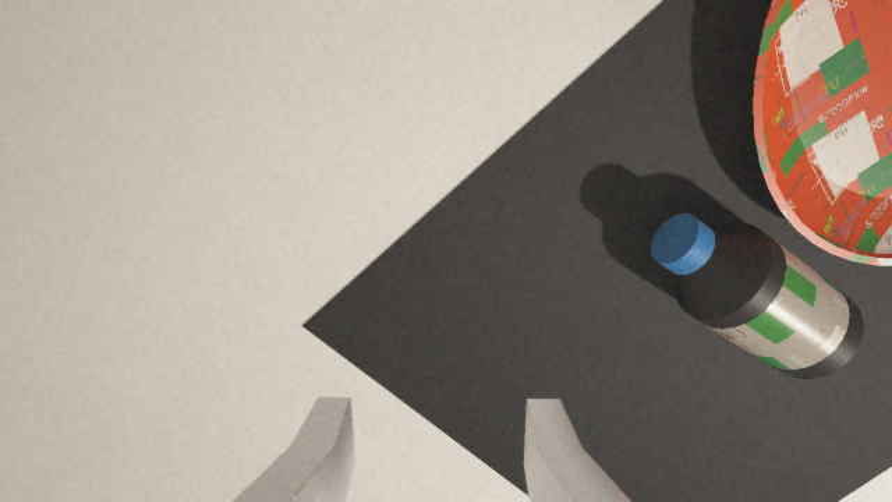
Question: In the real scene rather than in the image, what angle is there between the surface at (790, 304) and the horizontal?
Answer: Approximately 15 degrees

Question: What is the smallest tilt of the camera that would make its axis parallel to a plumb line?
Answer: Approximately 28 degrees

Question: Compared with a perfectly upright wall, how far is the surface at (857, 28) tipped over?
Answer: Approximately 90 degrees

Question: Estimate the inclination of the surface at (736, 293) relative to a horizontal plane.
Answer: Approximately 35 degrees

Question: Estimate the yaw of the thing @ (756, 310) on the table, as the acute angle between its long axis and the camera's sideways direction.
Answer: Approximately 35 degrees

